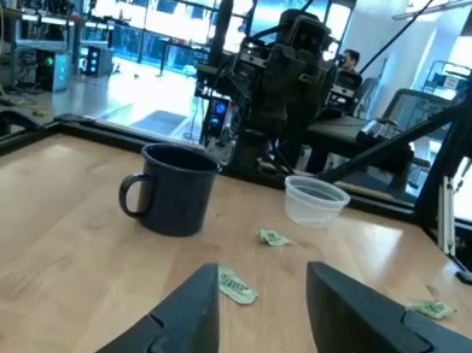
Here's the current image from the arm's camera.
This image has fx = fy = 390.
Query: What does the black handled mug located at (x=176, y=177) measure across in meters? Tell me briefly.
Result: 0.101 metres wide.
